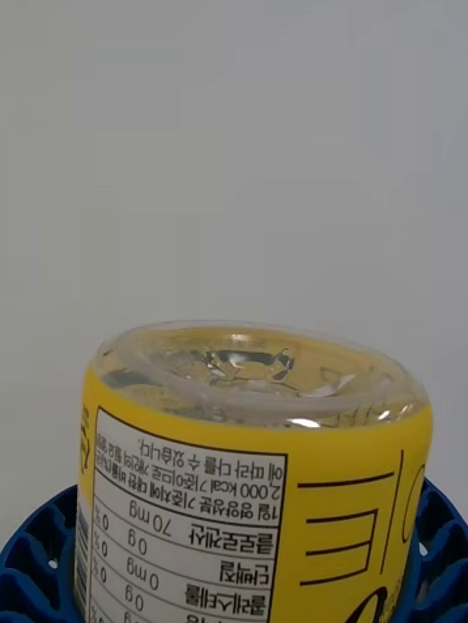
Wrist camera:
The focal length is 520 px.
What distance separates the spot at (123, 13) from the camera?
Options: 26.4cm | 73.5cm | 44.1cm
26.4cm
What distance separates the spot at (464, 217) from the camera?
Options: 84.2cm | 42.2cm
42.2cm
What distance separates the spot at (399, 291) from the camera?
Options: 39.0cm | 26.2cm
39.0cm
